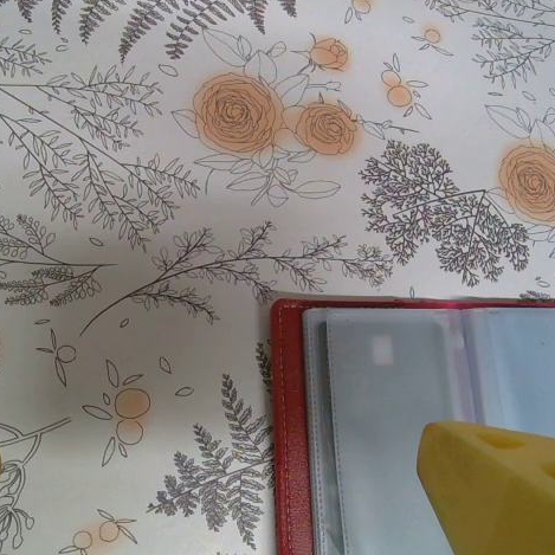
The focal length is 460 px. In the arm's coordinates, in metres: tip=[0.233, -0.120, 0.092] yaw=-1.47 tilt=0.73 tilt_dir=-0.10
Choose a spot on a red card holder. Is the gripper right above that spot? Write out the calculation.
Red card holder: pixel (290, 459)
Going straight down, the gripper lands at: (185, 419)
Error right in the image ≈ 0.040 m
Error up in the image ≈ -0.015 m
Image right, in the arm's axes = (cos(yaw), sin(yaw)) = (cos(-1.47), sin(-1.47)) = (0.101, -0.995)
Image up, in the arm's axes = (-sin(yaw), cos(yaw)) = (0.995, 0.101)
Move = error right × image right + error up × image up = 0.040 × (0.101, -0.995) + (-0.015) × (0.995, 0.101) = (-0.011, -0.041) m
New position = tip + move = (0.233, -0.120) + (-0.011, -0.041) = (0.222, -0.161) m
Distance to move = √((-0.011)² + (-0.041)²) = 0.042 m
Lined up (within 0.02 m)? 0.042 ≥ 0.02, so no
